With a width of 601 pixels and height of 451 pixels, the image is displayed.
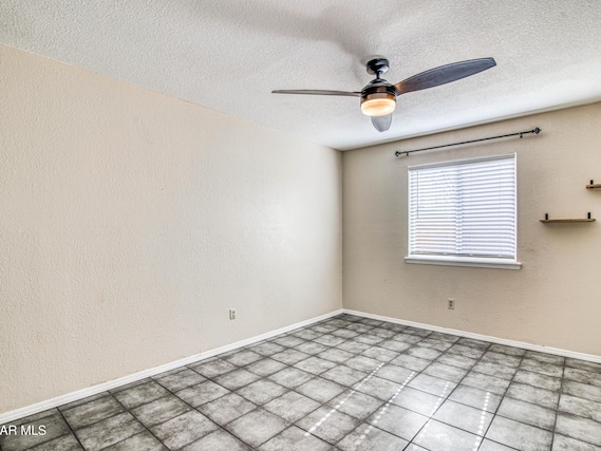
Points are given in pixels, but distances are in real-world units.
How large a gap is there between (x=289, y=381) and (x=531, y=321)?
2634 mm

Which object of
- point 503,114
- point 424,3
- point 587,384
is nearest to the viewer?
point 424,3

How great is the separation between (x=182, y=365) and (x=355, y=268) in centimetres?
271

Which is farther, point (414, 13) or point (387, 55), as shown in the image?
point (387, 55)

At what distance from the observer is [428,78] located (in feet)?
6.53

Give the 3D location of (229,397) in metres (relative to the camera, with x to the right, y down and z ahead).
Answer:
(-0.53, 1.30, 2.47)

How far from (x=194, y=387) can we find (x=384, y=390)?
1.52 m

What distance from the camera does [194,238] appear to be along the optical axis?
3.22 m

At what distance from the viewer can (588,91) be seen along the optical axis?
109 inches

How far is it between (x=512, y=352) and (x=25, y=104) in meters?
4.73

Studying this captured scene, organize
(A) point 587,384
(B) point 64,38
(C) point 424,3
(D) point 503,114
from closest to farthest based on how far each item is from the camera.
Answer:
(C) point 424,3 → (B) point 64,38 → (A) point 587,384 → (D) point 503,114

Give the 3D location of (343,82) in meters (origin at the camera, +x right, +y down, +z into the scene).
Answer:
(0.36, -1.18, 2.67)

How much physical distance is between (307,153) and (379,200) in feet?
3.97

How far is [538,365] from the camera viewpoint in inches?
116

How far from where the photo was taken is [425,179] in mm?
4223

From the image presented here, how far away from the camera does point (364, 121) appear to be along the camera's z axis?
3580 millimetres

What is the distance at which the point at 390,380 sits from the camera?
2700 millimetres

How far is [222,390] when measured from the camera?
8.49 ft

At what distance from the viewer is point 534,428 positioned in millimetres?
2020

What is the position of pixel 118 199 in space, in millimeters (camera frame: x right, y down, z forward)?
(-1500, -219, 2738)

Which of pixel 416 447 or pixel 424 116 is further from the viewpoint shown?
pixel 424 116

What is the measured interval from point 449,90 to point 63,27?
2.84 metres

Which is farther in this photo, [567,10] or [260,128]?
[260,128]
